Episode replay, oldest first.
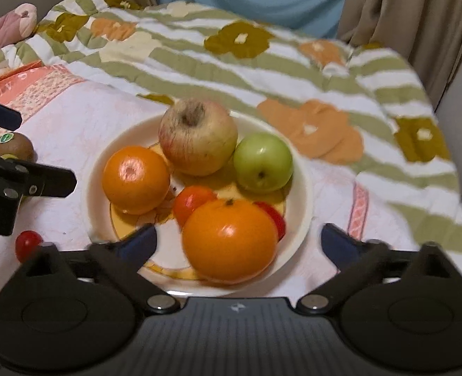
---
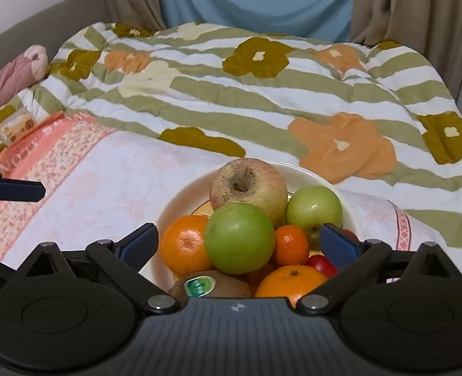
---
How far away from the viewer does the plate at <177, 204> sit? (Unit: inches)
10.7 in
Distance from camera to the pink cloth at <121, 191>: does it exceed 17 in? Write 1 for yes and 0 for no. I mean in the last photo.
0
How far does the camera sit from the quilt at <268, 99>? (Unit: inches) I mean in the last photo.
28.5 in
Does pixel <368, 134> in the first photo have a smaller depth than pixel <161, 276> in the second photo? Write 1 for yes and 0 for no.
0
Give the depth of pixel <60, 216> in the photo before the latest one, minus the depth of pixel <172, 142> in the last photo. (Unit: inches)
-17.8 in
